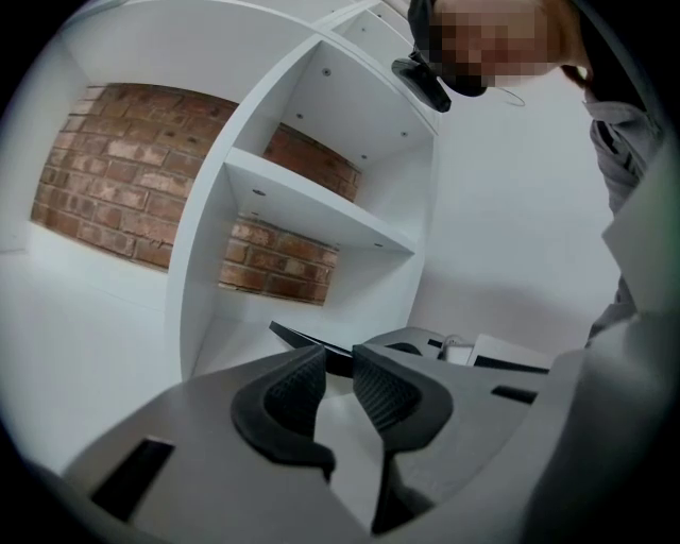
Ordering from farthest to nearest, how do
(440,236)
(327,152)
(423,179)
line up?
(440,236)
(327,152)
(423,179)

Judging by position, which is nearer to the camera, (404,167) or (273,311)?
(404,167)

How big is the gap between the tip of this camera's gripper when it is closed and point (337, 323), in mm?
241

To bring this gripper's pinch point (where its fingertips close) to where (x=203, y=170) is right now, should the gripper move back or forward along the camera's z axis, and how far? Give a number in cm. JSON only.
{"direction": "back", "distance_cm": 2.4}

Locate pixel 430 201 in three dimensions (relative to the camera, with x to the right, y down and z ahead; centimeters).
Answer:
(15.1, -11.4, 23.3)

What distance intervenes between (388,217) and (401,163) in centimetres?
12.9

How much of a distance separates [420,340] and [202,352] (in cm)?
28.5

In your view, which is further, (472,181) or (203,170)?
(472,181)

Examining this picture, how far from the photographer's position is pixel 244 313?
0.313m

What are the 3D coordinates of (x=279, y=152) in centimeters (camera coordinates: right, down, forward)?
(-16.4, -32.5, 37.1)

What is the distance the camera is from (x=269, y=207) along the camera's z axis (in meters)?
0.202

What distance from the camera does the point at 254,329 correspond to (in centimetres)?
29.4

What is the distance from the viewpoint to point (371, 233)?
0.636 ft

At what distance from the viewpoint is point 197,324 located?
0.509 feet

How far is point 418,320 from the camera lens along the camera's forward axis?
1.760 ft

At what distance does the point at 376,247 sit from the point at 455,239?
1.338 ft

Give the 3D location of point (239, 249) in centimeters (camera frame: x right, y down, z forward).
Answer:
(-25.1, -5.2, 36.5)

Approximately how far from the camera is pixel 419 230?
0.232 metres

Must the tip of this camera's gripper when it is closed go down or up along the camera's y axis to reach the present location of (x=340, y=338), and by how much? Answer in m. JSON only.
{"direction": "down", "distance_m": 0.091}

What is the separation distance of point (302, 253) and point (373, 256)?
0.761ft

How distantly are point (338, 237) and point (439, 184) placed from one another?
1.914 feet

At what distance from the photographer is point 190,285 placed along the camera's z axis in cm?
11.1

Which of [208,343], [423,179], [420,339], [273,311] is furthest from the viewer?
[273,311]

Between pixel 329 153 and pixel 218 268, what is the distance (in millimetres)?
459

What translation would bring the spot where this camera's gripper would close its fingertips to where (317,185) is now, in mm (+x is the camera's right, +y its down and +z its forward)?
(-28, -131, 27)

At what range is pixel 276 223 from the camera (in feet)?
1.017

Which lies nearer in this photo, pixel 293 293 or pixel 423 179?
pixel 423 179
